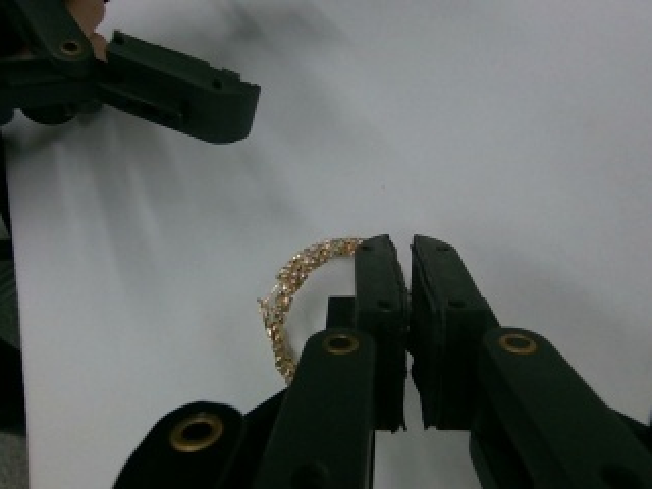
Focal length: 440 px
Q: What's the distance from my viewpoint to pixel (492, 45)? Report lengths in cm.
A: 16.0
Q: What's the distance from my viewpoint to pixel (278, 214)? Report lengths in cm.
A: 16.0
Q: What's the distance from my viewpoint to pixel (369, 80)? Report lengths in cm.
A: 17.5
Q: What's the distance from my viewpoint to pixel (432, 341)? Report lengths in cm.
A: 7.5
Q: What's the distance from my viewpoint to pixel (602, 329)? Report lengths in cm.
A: 10.4
